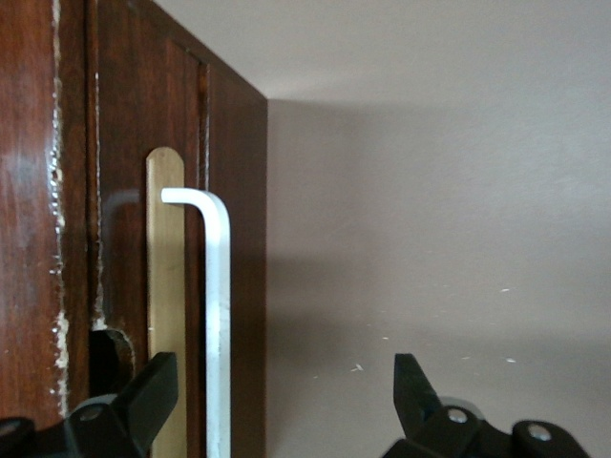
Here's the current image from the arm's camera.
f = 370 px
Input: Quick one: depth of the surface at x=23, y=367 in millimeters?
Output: 134 mm
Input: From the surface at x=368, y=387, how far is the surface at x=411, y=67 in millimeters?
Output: 271 mm
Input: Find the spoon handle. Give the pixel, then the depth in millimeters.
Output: I can't see the spoon handle here.
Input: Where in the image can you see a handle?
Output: x=218, y=315
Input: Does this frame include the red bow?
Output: Nope
